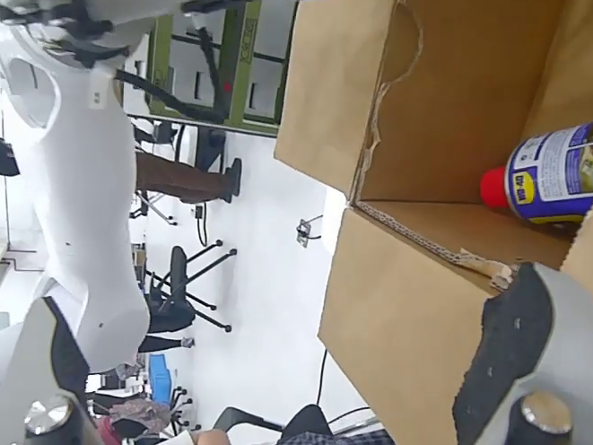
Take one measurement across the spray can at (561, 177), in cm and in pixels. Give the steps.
Physical size ≈ 6.1 cm
Edges: (550, 133), (573, 222)
Size in pixels = √((573 − 550)² + (222 − 133)²) = 92 px
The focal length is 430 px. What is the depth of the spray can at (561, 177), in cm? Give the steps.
Distance from the camera = focal length × physical size / size in pixels = 430 × 6.1 / 92 = 28.5 cm
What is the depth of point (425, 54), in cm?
30.2
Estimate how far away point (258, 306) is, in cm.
267.3
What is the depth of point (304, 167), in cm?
38.7
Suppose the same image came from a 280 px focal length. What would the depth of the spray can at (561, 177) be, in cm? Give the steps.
Distance from the camera = focal length × physical size / size in pixels = 280 × 6.1 / 92 = 18.6 cm
